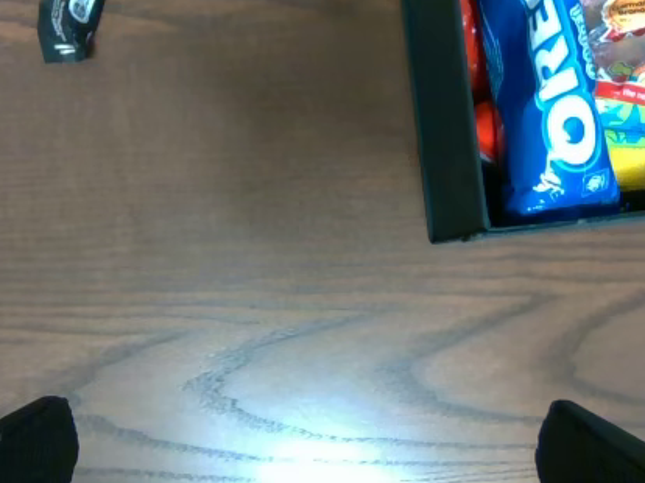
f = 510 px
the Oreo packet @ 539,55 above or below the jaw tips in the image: above
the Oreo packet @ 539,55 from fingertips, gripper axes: right: 101mm, up: 52mm, forward: 157mm
